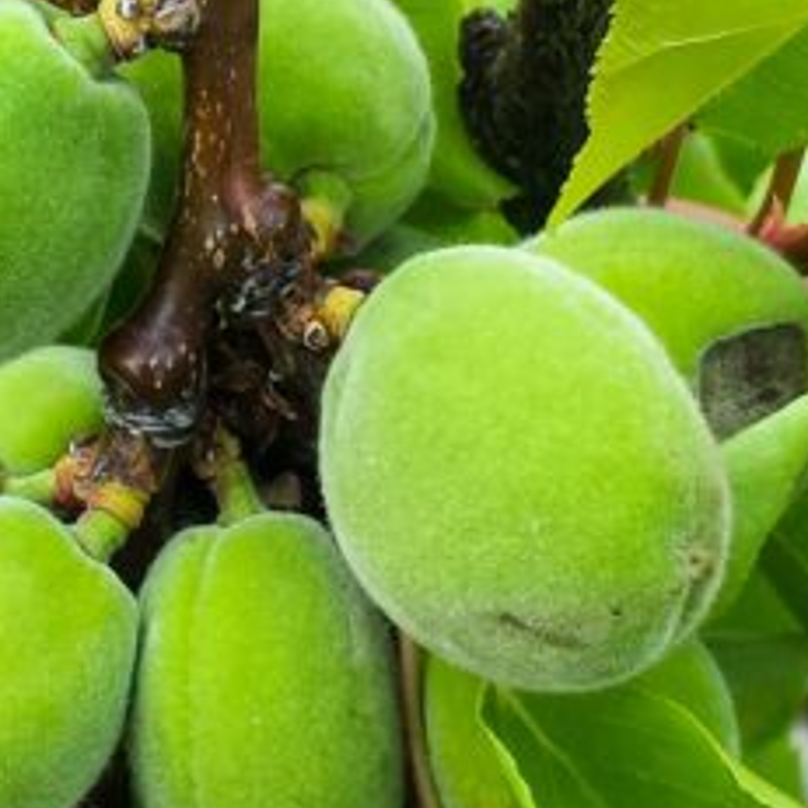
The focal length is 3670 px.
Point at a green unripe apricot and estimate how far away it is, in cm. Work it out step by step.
Position in the image: (522, 470)
Edge pixels: (390, 274), (648, 666)
Size in the image = √((648 − 390)² + (666 − 274)²) = 469 px
Actual size ≈ 3.3 cm
Depth = focal length × actual size ÷ size in the image = 3670 × 3.3 ÷ 469 = 25.8 cm
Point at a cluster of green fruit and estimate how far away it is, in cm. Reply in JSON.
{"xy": [141, 729], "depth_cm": 27.5}
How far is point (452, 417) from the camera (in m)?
0.258
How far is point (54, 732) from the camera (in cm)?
26.8
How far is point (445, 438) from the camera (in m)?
0.258
